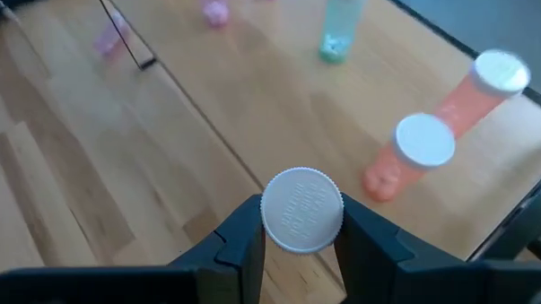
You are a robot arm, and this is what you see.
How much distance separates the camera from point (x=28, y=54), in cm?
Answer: 43.1 cm
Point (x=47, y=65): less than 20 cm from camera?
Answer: no
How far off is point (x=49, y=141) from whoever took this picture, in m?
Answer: 0.367 m
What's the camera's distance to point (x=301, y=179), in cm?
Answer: 8.8 cm
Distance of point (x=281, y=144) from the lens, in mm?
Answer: 197 mm
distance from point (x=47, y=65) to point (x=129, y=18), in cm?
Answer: 26.4 cm
